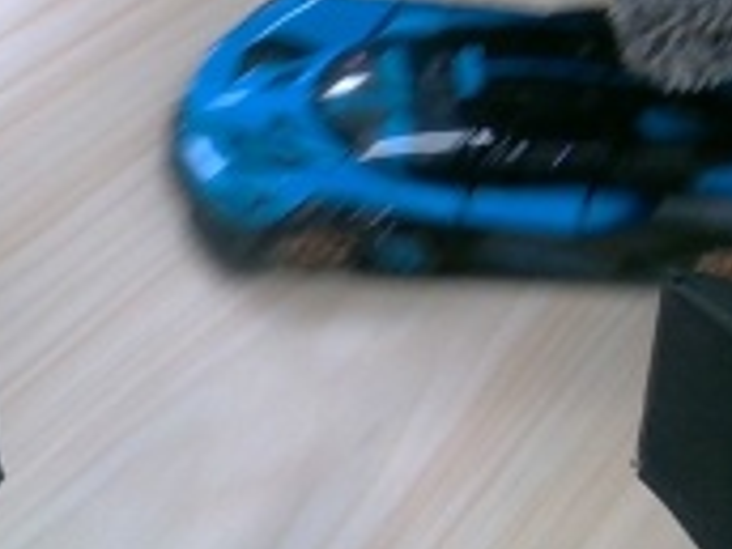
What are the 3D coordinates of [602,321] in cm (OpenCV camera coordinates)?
(5.1, 1.0, 21.3)

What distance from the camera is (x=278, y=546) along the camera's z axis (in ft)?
0.586

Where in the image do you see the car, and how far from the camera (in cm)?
[512,142], 19.6 cm

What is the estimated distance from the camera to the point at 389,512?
0.607 feet

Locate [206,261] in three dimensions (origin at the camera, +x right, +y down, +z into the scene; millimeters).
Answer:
(-37, -3, 206)

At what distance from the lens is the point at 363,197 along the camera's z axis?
191mm

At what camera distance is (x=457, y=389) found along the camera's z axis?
200mm

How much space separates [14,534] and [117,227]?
7.2 cm

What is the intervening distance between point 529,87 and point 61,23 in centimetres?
12.2

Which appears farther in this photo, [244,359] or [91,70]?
[91,70]

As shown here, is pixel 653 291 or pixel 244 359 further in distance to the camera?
pixel 653 291

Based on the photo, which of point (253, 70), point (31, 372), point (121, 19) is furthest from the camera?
point (121, 19)

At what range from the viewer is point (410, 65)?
0.692ft

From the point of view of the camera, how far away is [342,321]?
0.668 ft

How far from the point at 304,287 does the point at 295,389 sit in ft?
0.080

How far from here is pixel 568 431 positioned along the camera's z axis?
0.199 metres

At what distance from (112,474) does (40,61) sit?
11.0 centimetres

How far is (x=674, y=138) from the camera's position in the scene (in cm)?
20.4
